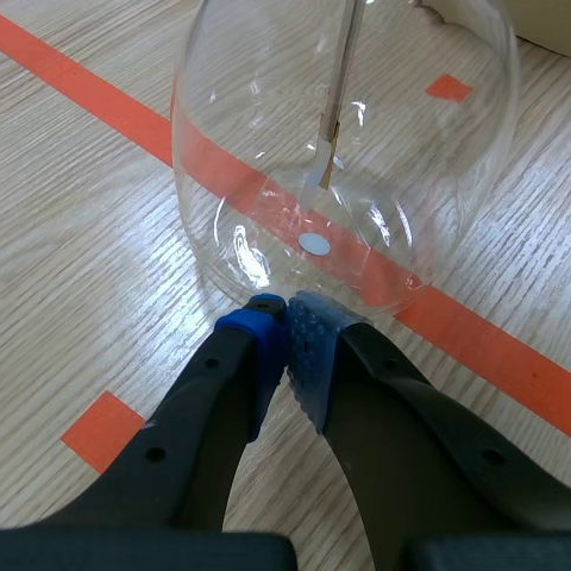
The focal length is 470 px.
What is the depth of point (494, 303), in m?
0.161
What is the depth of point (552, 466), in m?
0.133
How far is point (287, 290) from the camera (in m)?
0.160
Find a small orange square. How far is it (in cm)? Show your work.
Position in the image: (105, 428)
Endpoints: (81, 456), (125, 405)
Size in pixels = √((125 − 81)² + (456 − 405)²) = 67 px
True size ≈ 1.9 cm
Depth = focal length × true size / size in pixels = 470 × 1.9 / 67 = 13.3 cm
